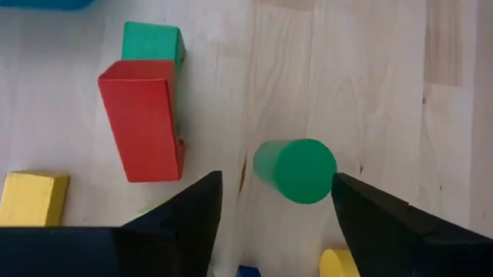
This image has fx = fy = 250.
What is the distance between the camera and the yellow block at pixel (31, 199)? In cm, please. Answer: 13.8 centimetres.
Ignore everything else; how wide is the red bar? In cm, please. Answer: 2.9 centimetres.
If you measured the red bar with a tape, what would you get along its longest side? In cm, please. Answer: 6.3 centimetres.
